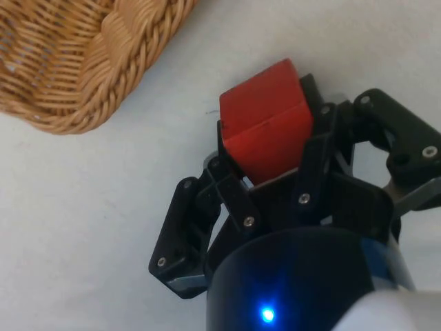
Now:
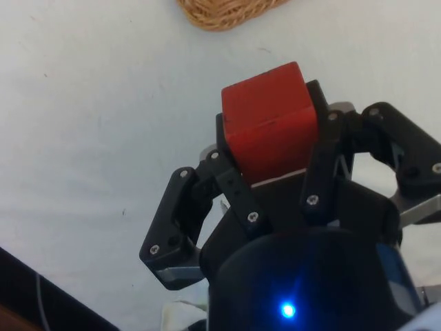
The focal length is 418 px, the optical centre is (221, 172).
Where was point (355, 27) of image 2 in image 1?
[345, 25]
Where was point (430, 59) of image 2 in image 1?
out of view
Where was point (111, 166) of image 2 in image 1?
[108, 305]
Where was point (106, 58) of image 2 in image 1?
[22, 193]
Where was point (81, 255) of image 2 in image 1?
out of view
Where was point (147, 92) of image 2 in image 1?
[95, 215]
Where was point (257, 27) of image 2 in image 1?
[188, 85]
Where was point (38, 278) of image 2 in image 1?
out of view
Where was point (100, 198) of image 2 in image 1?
out of view
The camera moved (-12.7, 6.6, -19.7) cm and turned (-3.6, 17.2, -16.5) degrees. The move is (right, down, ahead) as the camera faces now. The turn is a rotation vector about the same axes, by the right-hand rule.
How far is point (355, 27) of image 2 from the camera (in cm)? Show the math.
In image 1: (345, 25)
Lens distortion: small
Corrected for the turn = (345, 25) rotated by (3.6, -17.2, 16.5) degrees = (257, 27)
Parallax in x = 257 - 355 = -98 px
Pixels from centre = 257 - 221 = 36 px
Depth = (focal length * move right - pixels from centre * move ahead) / parallax = (418 * (-12.7) - 36 * (-19.7)) / (-98) = (-5308.6 - (-709.2)) / (-98) = -4599.4 / (-98) = 46.9 cm
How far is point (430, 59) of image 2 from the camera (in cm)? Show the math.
In image 1: out of view, so can't triangulate
Depth: about 50.9 cm
